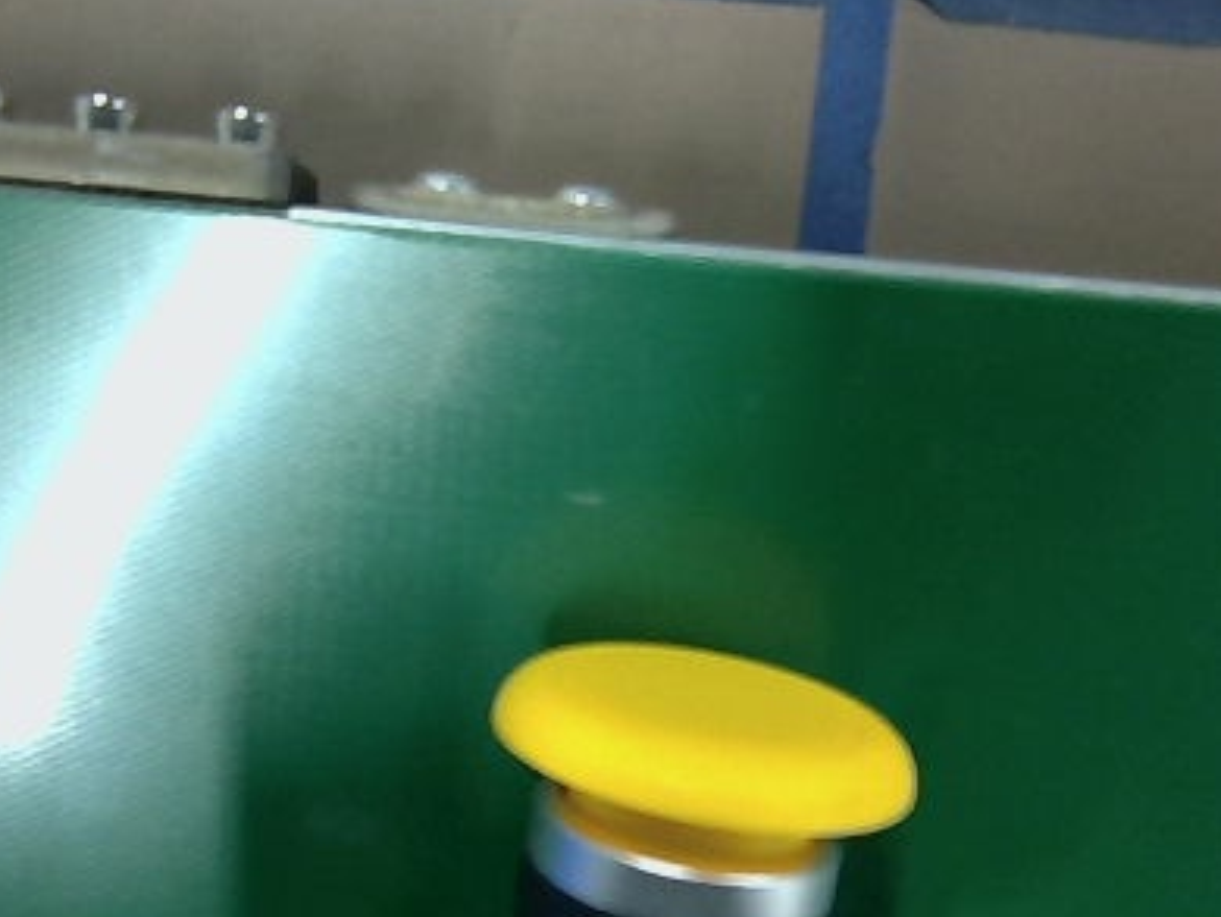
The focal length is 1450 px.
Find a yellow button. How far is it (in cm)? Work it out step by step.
Position in the image: (740, 746)
Opposite edges: (498, 698), (915, 781)
Size in the image = √((915 − 498)² + (781 − 698)²) = 425 px
Actual size ≈ 4.2 cm
Depth = focal length × actual size / size in the image = 1450 × 4.2 / 425 = 14.3 cm
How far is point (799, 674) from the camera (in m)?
0.155
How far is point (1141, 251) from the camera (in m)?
0.215
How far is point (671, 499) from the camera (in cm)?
15.2
